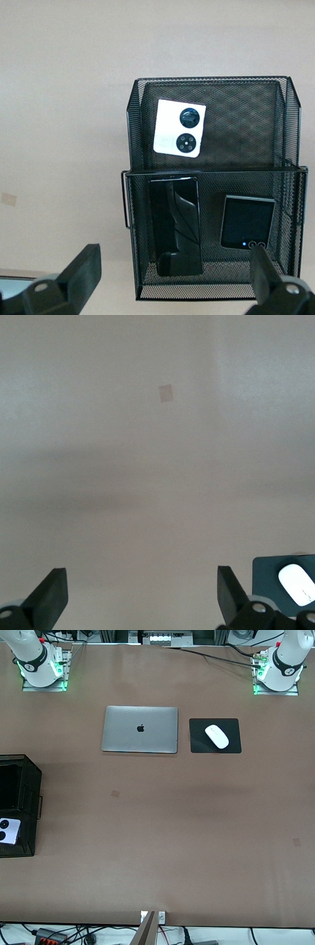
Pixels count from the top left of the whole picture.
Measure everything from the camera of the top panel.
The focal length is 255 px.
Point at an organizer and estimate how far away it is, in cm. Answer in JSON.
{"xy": [212, 171], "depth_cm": 34.1}
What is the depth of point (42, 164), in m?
0.499
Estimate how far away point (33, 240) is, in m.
0.529
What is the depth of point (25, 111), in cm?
48.0
